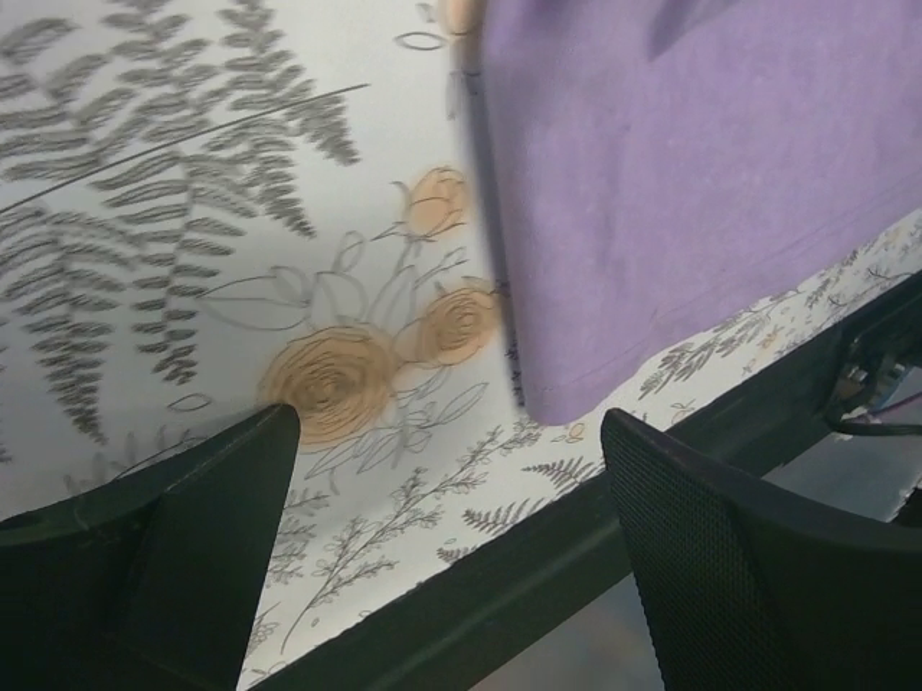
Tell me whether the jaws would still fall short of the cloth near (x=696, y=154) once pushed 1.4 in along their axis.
yes
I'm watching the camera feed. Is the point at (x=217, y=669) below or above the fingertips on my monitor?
below
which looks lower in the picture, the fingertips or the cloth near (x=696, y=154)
the fingertips
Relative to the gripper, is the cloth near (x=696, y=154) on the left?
no
